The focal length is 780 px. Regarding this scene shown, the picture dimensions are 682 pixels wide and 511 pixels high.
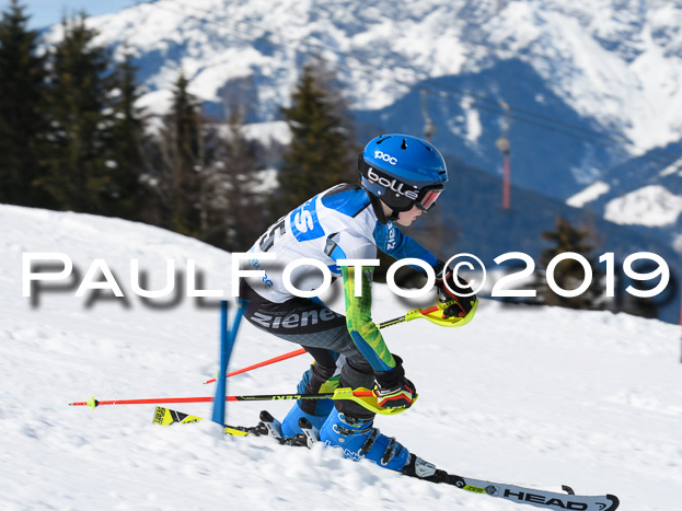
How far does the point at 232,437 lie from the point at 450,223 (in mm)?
39816

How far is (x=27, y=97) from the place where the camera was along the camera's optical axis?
127ft

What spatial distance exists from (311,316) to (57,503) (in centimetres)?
142

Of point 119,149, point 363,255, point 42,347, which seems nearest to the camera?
point 363,255

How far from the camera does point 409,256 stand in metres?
4.15

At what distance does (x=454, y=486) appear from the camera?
3.89m

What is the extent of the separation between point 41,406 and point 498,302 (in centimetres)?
835

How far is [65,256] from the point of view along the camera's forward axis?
10093mm

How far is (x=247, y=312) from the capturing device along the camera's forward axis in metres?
3.87

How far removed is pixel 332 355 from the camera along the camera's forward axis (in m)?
4.06

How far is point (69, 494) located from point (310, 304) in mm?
1413

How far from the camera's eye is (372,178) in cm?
359

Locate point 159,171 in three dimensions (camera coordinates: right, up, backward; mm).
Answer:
(-9189, 4264, -39621)

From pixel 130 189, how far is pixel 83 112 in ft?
14.1

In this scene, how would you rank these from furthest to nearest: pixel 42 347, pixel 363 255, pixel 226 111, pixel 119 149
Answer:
pixel 226 111 > pixel 119 149 > pixel 42 347 > pixel 363 255

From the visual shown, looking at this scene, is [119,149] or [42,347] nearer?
[42,347]

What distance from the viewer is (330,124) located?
38192 mm

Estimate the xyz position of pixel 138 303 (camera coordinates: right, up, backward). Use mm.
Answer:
(-2130, -506, -8240)

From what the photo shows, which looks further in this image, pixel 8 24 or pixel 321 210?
pixel 8 24

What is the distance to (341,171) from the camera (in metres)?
36.8

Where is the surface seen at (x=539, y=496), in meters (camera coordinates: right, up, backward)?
(1.01, -1.22, -3.97)

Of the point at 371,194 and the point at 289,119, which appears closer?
the point at 371,194

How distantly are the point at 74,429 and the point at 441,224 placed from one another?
120 feet
